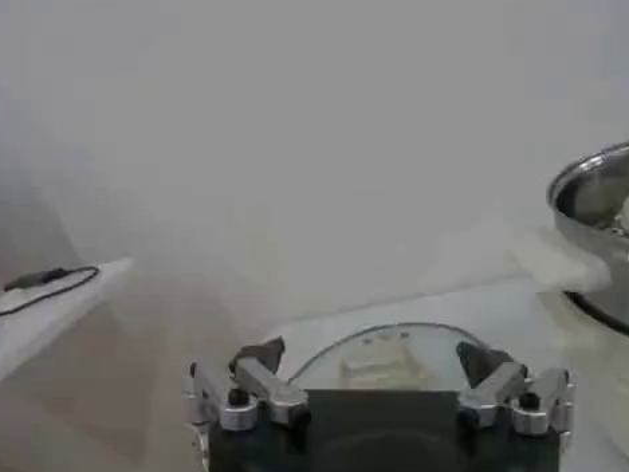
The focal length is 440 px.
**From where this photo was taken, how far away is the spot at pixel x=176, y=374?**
Its depth is about 36.0 in.

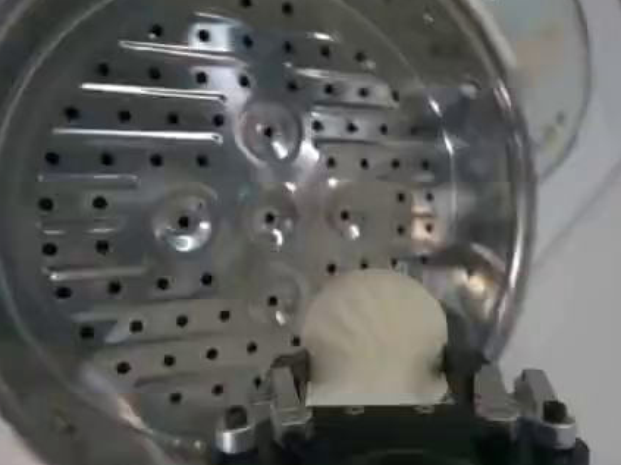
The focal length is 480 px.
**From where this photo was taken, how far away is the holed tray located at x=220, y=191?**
Its depth is about 11.3 in.

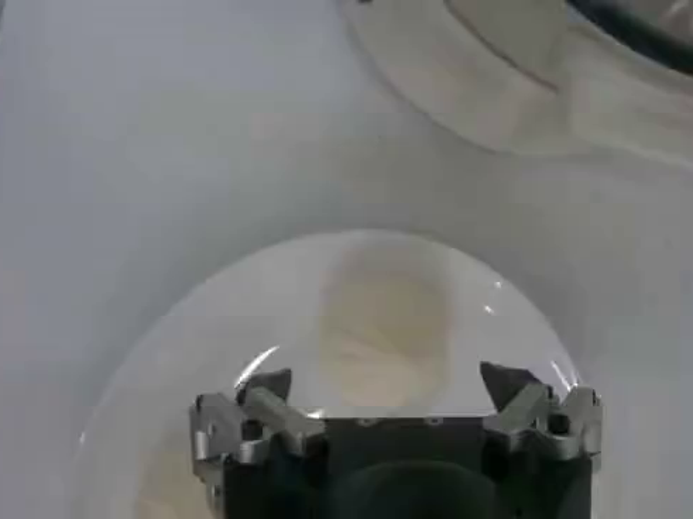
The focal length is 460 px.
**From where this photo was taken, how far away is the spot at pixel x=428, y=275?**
Its depth is about 10.8 in.

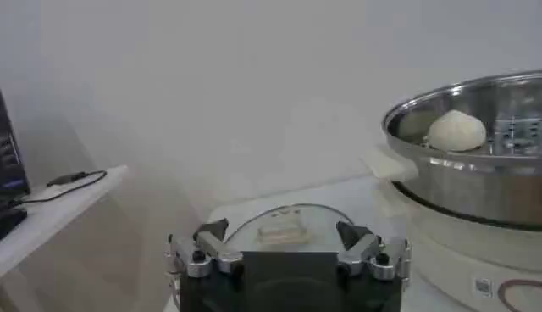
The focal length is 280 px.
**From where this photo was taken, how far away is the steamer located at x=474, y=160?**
Its depth is about 9.8 in.

